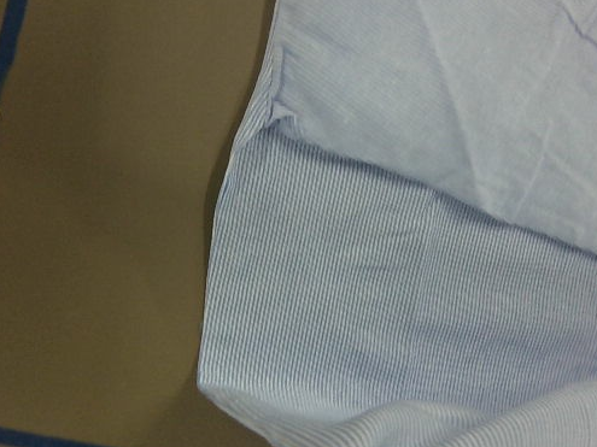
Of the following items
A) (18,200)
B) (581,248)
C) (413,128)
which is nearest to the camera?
(18,200)

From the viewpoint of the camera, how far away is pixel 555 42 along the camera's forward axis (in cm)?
34.7

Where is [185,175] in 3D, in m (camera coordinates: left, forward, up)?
(0.065, 0.318, 0.027)

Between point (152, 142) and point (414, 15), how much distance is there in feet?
0.554

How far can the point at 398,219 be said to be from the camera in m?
0.342

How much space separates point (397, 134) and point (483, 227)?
80 mm

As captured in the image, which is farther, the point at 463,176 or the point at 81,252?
the point at 463,176

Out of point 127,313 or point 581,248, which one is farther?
point 581,248

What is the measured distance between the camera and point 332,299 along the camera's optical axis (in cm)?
33.6

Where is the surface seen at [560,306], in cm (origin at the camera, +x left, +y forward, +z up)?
(-16.7, 36.1, -5.3)

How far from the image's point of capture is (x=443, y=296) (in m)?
0.348

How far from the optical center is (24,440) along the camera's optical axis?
31.4cm

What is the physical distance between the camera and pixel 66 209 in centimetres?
30.9

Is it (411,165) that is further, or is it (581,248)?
(581,248)

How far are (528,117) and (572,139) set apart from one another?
0.033 meters

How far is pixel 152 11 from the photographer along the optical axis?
1.009 ft

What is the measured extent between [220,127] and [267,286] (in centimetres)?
9.6

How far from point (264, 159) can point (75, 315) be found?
0.140 metres

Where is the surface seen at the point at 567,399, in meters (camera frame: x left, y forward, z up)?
(-0.136, 0.285, -0.089)

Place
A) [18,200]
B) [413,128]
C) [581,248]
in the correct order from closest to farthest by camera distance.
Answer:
[18,200] → [413,128] → [581,248]

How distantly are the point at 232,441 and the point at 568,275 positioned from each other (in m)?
0.236

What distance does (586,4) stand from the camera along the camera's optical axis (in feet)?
1.145

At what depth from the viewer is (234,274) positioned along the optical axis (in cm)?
32.7
